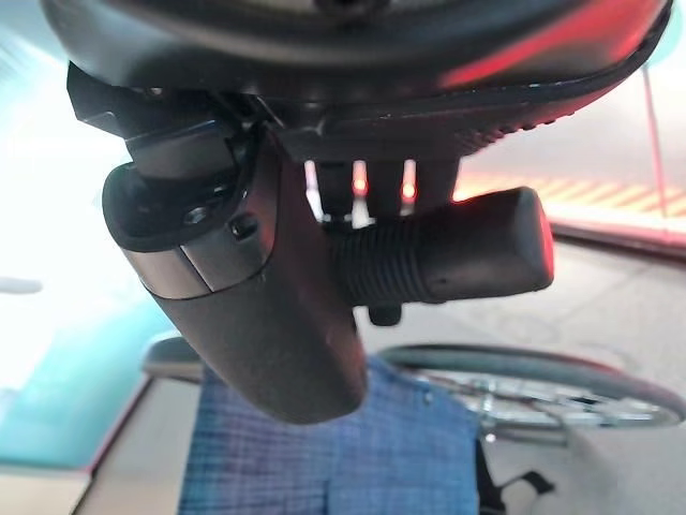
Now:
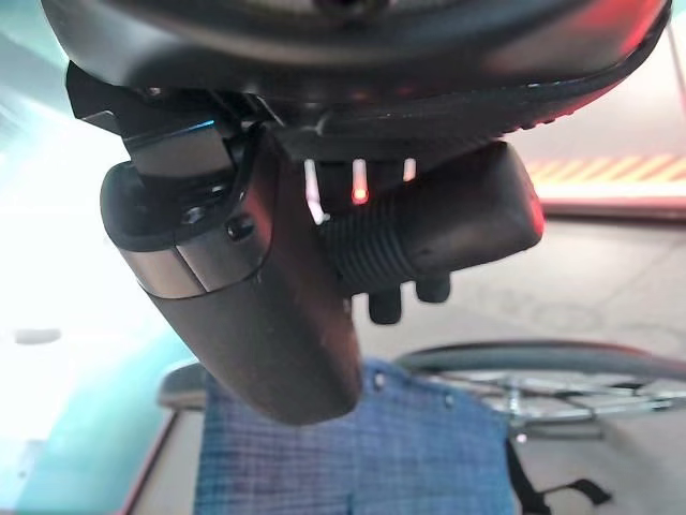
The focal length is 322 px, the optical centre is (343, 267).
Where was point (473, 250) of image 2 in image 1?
moved
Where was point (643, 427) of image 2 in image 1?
[605, 439]
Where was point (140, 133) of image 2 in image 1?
on the gripper
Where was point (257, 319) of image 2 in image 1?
on the gripper
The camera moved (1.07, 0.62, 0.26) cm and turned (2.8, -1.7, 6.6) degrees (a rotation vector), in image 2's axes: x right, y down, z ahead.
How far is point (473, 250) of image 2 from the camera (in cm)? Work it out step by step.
In image 1: it moved, so can't triangulate
Depth by eye ≈ 7.8 cm
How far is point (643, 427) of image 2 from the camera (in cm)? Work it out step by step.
In image 1: (605, 439)
Lens distortion: small
With the camera's turn undone = (605, 439) rotated by (-2.8, 1.7, -6.6) degrees = (649, 431)
Shift in x = 649 − 643 = 6 px, too small to triangulate
Depth by eye ≈ 57.7 cm
